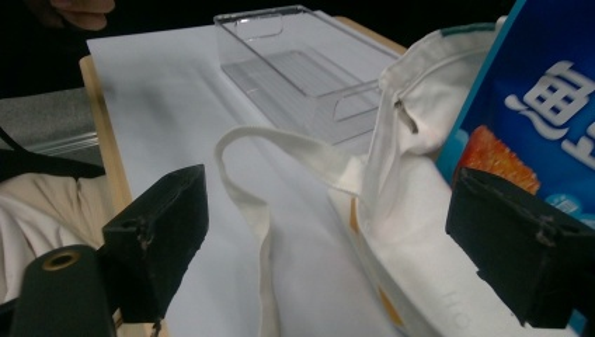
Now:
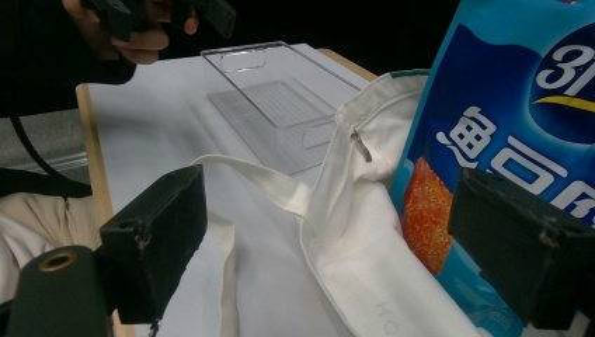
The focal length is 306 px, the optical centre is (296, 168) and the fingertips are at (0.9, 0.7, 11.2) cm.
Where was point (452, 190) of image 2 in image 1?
[529, 162]
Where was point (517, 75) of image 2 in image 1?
out of view
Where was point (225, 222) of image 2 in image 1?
[258, 203]
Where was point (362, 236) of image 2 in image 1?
[416, 217]
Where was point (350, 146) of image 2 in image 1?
[394, 116]
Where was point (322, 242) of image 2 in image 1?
[372, 223]
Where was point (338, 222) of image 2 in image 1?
[387, 201]
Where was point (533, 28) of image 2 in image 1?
out of view
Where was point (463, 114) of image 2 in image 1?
[546, 72]
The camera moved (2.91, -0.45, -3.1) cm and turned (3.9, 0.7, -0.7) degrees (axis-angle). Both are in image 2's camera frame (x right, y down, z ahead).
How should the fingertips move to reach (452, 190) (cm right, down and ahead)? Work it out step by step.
In image 1: (529, 162)
Lens distortion: small
Corrected for the turn = (529, 162) rotated by (-3.9, -0.7, 0.7) degrees = (523, 186)
Shift in x = 523 − 452 = 71 px
Pixels from centre = 523 − 296 = 227 px
Depth = (focal length × move right − pixels from centre × move ahead) / shift = (306 × 2.91 − 227 × (-3.1)) / 71 = (890.46 − (-703.7)) / 71 = 1594.16 / 71 = 22.5 cm
Right of the camera = (x − centre x) × depth / focal length = (452 − 296) × 22.5 / 306 = 11.5 cm
Down from the camera = (y − centre y) × depth / focal length = (190 − 168) × 22.5 / 306 = 1.6 cm
From the fingertips = (right, down, depth) − fingertips = (11.5, 1.6, 22.5) − (0.9, 0.7, 11.2) = (10.6, 0.9, 11.3) cm
Would the fingertips close on that exact spot? no
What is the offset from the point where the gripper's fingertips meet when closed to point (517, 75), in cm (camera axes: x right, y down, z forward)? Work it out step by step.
In image 1: out of view, so can't triangulate
Depth by eye ≈ 18.6 cm
Right of the camera = (x − centre x) × depth / focal length = (517 − 296) × 18.6 / 306 = 13.4 cm
Down from the camera = (y − centre y) × depth / focal length = (75 − 168) × 18.6 / 306 = -5.7 cm
From the fingertips = (right, down, depth) − fingertips = (13.4, -5.7, 18.6) − (0.9, 0.7, 11.2) = (12.5, -6.4, 7.4) cm
Would the fingertips close on that exact spot? no
